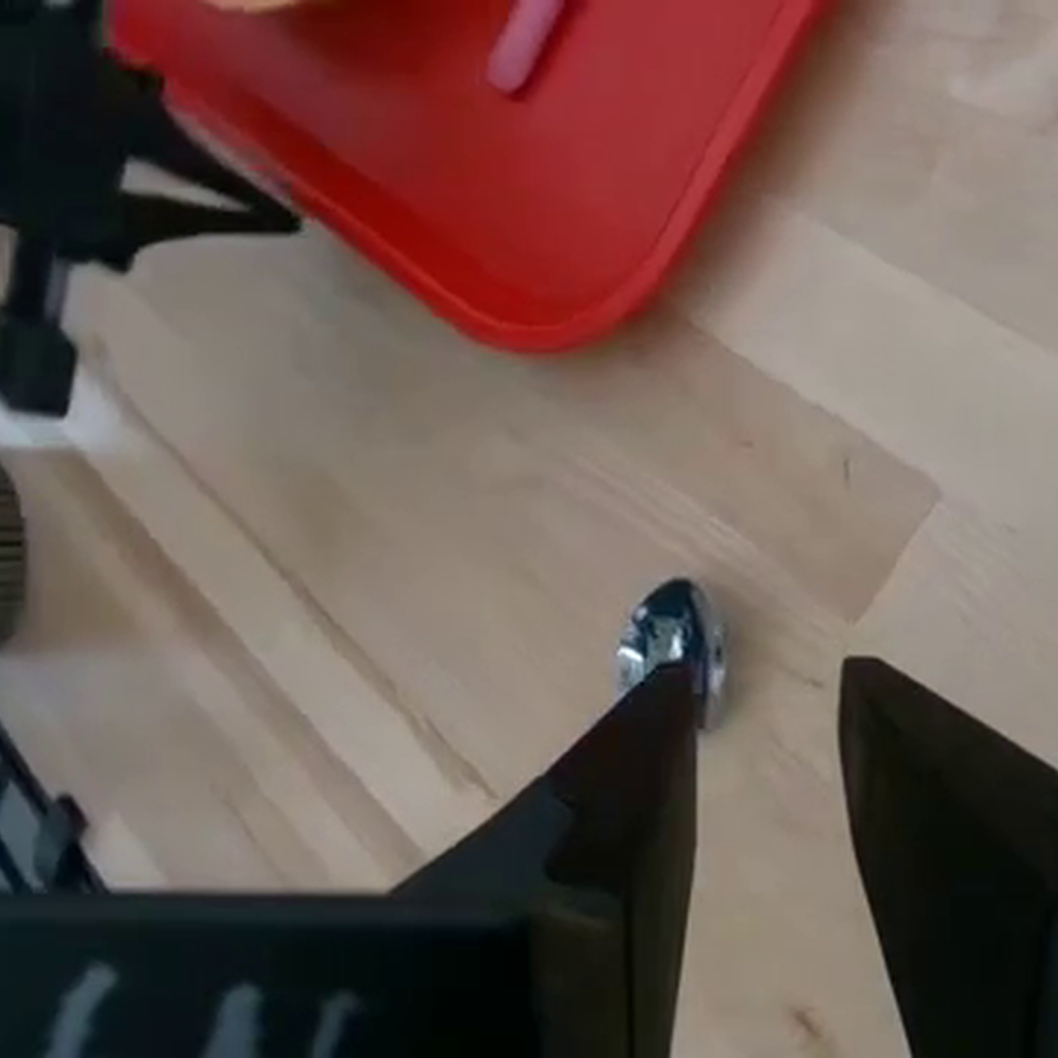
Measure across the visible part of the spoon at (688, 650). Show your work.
True size ~ 3.4 cm
Edges: (624, 629), (725, 663)
Size in the image = sqrt((725 - 624)**2 + (663 - 629)**2) = 107 px
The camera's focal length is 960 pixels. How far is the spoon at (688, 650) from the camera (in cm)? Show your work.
Distance from the camera = focal length * true size / size in the image = 960 * 3.4 / 107 = 30.5 cm
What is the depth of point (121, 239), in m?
0.328
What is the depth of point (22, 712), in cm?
54.3
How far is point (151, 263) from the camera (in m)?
0.466
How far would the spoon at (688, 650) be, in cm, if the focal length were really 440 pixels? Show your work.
Distance from the camera = focal length * true size / size in the image = 440 * 3.4 / 107 = 14.0 cm
